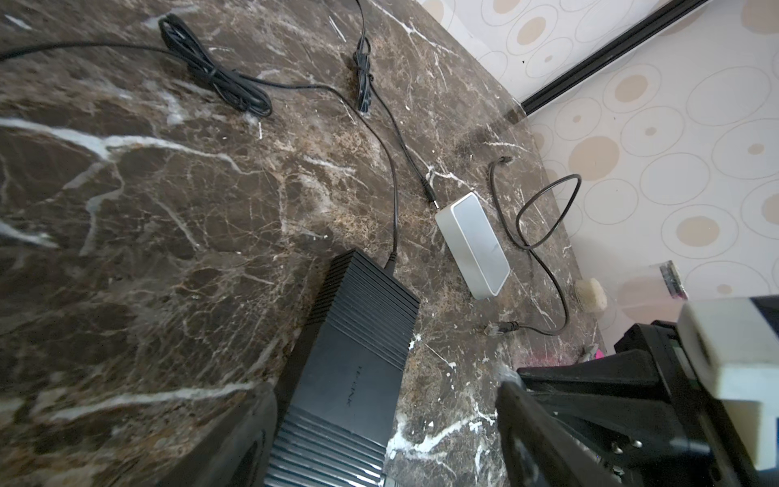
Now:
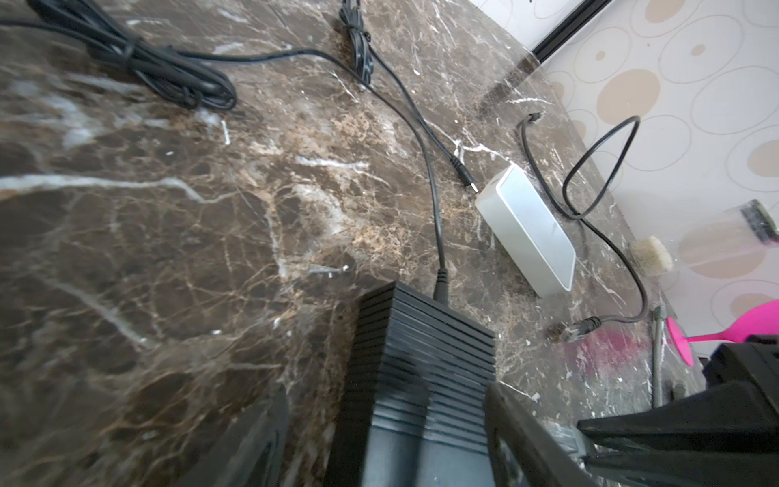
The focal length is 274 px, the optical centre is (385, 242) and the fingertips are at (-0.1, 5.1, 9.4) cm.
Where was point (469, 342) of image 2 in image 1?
[401, 300]
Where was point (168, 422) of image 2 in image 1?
[206, 293]
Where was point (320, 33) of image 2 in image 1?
[336, 69]
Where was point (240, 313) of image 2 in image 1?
[254, 245]
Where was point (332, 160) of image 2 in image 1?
[329, 162]
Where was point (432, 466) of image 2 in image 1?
[359, 359]
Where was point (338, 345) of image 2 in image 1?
[312, 283]
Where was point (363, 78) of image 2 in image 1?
[362, 108]
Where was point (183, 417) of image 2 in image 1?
[214, 294]
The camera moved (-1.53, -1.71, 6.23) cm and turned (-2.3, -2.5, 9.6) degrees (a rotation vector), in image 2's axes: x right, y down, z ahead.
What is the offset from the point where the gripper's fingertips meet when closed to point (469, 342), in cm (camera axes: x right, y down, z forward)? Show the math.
Same point in image 1: (401, 300)
Lens distortion: small
With the camera's turn undone = (401, 300) rotated by (2.3, 2.5, -9.6) degrees = (421, 284)
Disparity in y = 284 − 342 = -58 px
Pixels from centre = 284 − 242 = 42 px
Depth = (focal length × move down − pixels from centre × move ahead) ÷ disparity = (274 × (-1.71) − 42 × 6.23) ÷ (-58) = (-468.54 − 261.66) ÷ (-58) = -730.2 ÷ (-58) = 12.6 cm
Right of the camera ≈ 3.9 cm
Down from the camera ≈ 4.3 cm
From the fingertips = (right, down, depth) − fingertips = (3.9, 4.3, 12.6) − (-0.1, 5.1, 9.4) = (4.0, -0.8, 3.2) cm
Would closing now pinch that exact spot? no
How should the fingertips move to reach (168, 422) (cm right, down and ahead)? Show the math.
Same point in image 1: (206, 293)
Lens distortion: small
With the camera's turn undone = (206, 293) rotated by (2.3, 2.5, -9.6) degrees = (234, 308)
Disparity in y = 308 − 422 = -114 px
Pixels from centre = 308 − 242 = 66 px
Depth = (focal length × move down − pixels from centre × move ahead) ÷ disparity = (274 × (-1.71) − 66 × 6.23) ÷ (-114) = (-468.54 − 411.18) ÷ (-114) = -879.72 ÷ (-114) = 7.7 cm
Right of the camera ≈ -6.2 cm
Down from the camera ≈ 4.7 cm
From the fingertips = (right, down, depth) − fingertips = (-6.2, 4.7, 7.7) − (-0.1, 5.1, 9.4) = (-6.1, -0.4, -1.7) cm
Would closing now pinch that exact spot? no
